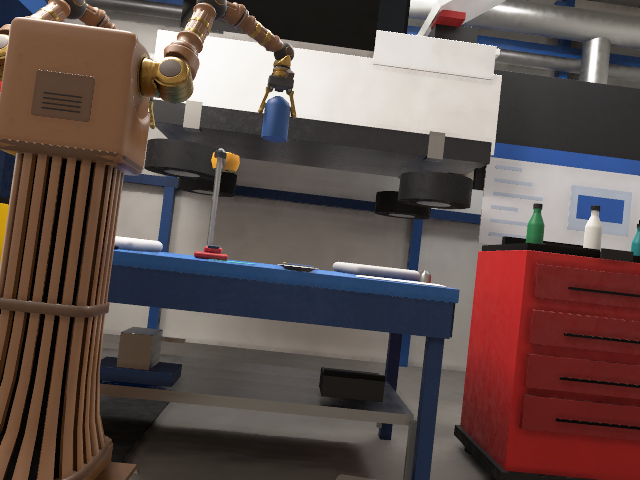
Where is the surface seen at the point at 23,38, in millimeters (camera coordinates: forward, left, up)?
(1423, 767, 521)

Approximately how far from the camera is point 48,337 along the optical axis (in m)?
1.403

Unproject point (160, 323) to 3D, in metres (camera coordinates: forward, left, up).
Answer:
(4.705, 1.365, -0.715)

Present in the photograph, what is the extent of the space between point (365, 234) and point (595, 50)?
2.487 m

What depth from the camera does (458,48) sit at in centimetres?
351.5

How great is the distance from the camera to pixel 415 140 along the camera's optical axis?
11.423ft

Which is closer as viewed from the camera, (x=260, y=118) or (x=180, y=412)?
(x=180, y=412)

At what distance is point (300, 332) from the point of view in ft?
15.644

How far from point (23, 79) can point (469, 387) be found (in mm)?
2207

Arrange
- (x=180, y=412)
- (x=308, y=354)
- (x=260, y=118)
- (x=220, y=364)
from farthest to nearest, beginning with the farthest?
(x=308, y=354)
(x=260, y=118)
(x=180, y=412)
(x=220, y=364)

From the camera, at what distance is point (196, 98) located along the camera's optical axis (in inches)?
134.80

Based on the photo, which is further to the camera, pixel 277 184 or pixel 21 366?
pixel 277 184

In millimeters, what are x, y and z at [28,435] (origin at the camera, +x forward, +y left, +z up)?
(1354, 718, -481)

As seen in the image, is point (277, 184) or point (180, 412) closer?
point (180, 412)

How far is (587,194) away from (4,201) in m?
3.449

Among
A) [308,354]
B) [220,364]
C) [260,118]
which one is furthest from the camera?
[308,354]

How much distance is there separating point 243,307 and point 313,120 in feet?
5.993

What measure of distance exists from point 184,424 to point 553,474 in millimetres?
1592

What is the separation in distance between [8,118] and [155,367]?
1067 mm

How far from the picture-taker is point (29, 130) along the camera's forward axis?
55.61 inches

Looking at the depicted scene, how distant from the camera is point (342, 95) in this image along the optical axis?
3475 millimetres

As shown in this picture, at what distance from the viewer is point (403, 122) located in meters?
3.491

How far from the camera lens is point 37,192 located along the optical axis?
4.662 feet
